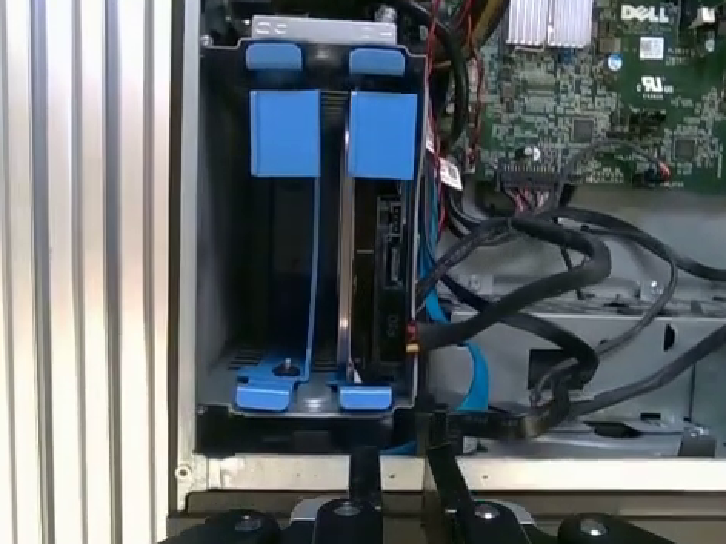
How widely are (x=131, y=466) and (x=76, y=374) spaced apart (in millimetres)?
61

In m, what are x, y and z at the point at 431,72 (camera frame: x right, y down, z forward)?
(0.031, -0.090, 0.277)

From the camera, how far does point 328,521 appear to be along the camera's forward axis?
101 millimetres

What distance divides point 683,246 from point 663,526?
0.211 m

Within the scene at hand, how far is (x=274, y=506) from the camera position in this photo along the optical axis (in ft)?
0.583

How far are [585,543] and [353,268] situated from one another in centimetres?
11.8

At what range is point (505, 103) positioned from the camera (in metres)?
0.326

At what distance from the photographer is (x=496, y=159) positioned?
32.8cm

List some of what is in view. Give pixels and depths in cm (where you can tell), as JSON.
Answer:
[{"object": "case wall", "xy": [599, 477], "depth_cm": 18.6}, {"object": "motherboard", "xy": [629, 80], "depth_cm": 33.0}, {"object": "disk", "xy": [376, 255], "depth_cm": 19.5}, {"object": "blue cable", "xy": [479, 374]}]

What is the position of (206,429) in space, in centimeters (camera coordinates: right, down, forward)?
(-4.8, 4.8, 18.4)

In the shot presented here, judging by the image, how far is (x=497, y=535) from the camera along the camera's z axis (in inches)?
3.83

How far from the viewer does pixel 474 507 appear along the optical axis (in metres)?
0.112

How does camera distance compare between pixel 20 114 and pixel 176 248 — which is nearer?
pixel 176 248

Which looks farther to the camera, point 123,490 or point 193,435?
point 123,490

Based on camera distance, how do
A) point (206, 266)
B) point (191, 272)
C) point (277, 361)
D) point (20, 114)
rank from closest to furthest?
point (191, 272) → point (206, 266) → point (277, 361) → point (20, 114)

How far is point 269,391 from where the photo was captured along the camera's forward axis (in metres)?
0.186

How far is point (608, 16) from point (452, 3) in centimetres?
8.4

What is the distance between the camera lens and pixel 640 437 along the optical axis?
239 mm
